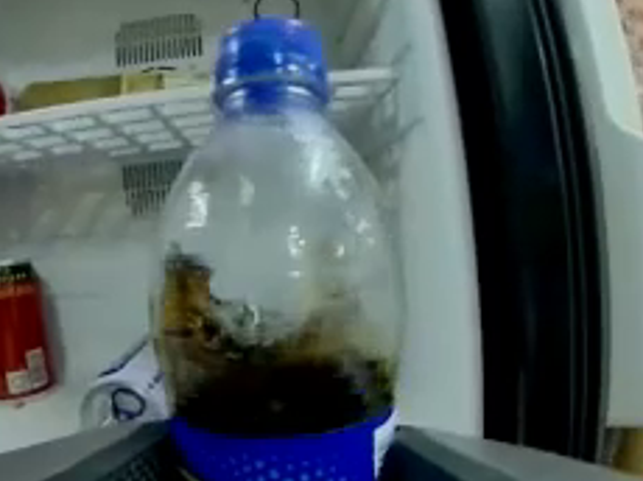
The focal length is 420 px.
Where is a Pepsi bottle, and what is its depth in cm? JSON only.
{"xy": [278, 443], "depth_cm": 7.5}
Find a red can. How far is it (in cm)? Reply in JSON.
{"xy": [4, 331], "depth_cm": 30.4}
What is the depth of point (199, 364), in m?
0.08
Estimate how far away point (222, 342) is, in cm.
7.8
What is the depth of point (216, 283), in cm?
7.9
